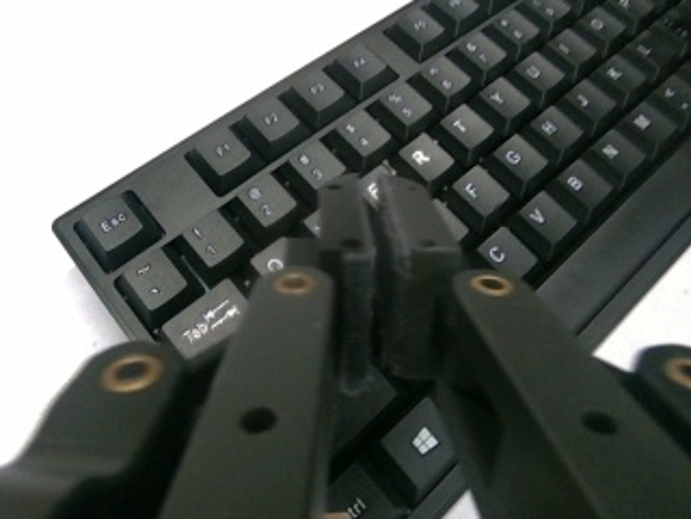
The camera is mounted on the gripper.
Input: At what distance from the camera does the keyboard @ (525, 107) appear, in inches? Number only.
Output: 6.1
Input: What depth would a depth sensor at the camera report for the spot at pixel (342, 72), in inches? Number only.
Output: 6.2
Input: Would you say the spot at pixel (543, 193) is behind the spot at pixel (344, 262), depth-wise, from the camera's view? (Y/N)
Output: Y
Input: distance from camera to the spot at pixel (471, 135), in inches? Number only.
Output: 5.9
